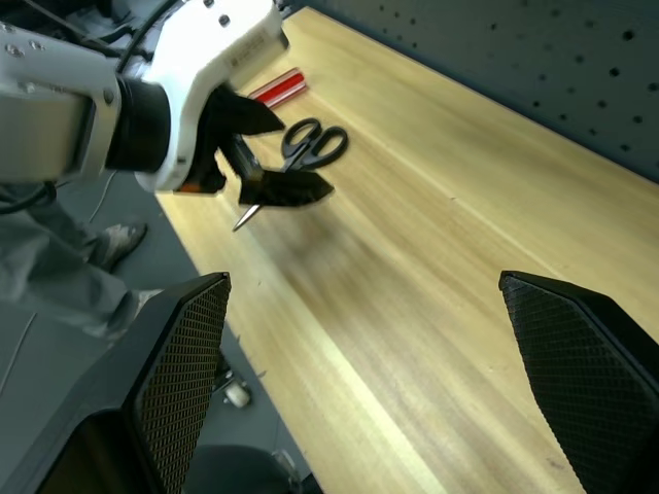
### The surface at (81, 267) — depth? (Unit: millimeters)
1036

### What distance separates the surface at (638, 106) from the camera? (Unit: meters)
0.249

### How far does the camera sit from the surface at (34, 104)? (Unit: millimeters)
154

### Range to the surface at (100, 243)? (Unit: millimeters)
1282

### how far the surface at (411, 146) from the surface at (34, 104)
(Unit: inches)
10.6

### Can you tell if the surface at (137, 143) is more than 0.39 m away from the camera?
Nope

